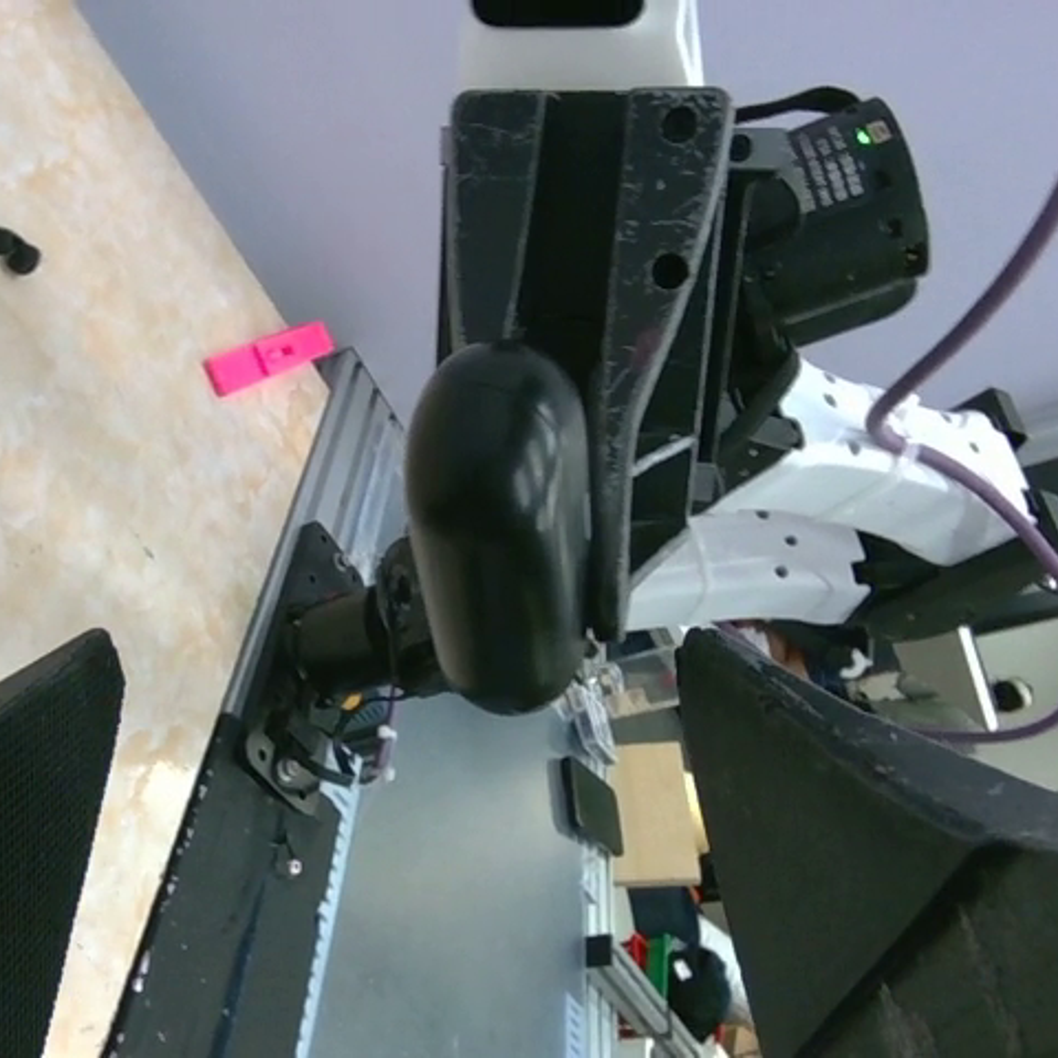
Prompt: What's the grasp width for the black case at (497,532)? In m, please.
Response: 0.029 meters

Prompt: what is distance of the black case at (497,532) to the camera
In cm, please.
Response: 13.4 centimeters

